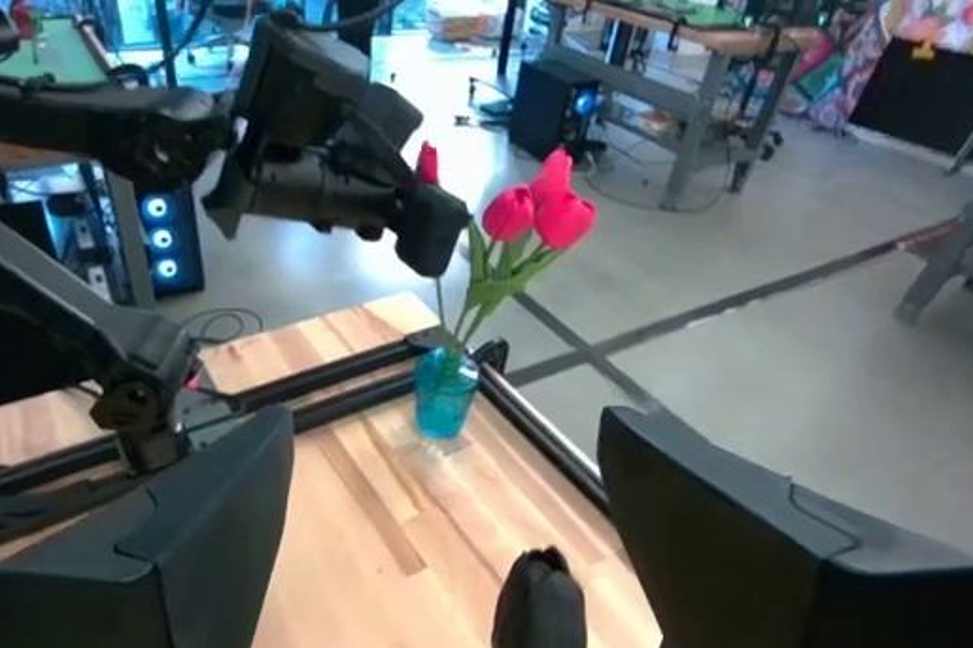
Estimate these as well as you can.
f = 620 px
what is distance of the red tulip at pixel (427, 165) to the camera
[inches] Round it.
~19 inches
